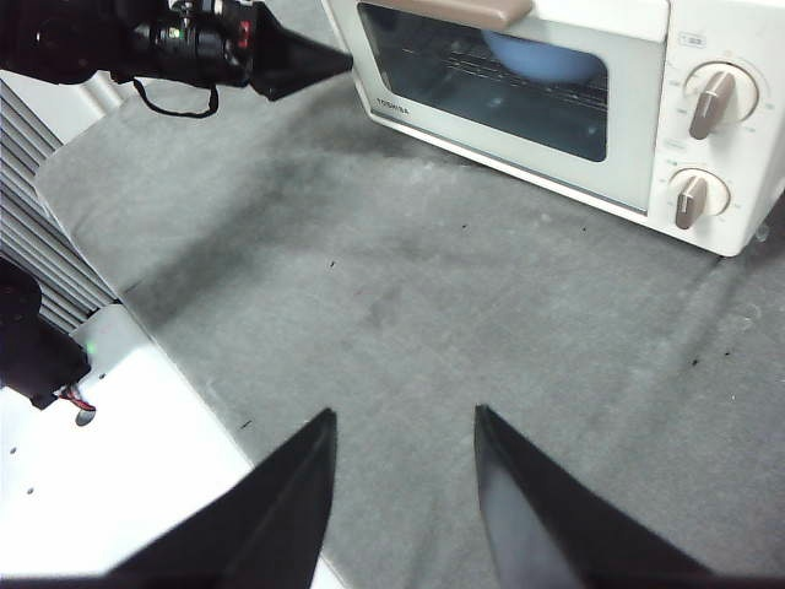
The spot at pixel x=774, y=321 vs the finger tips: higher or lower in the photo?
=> higher
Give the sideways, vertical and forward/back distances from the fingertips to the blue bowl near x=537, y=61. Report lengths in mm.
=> right 89 millimetres, up 82 millimetres, forward 294 millimetres
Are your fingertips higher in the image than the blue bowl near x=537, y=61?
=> no
